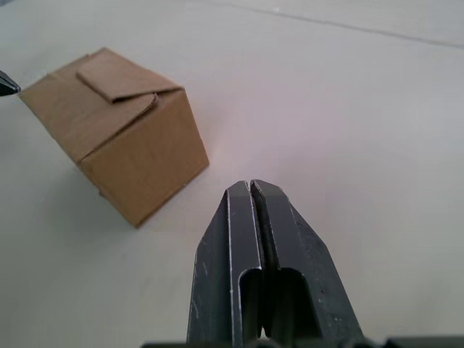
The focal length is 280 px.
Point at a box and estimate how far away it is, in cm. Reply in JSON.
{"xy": [119, 119], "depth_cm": 15.0}
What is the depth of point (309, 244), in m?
0.065
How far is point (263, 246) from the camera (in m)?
0.066
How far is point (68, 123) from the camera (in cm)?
16.1
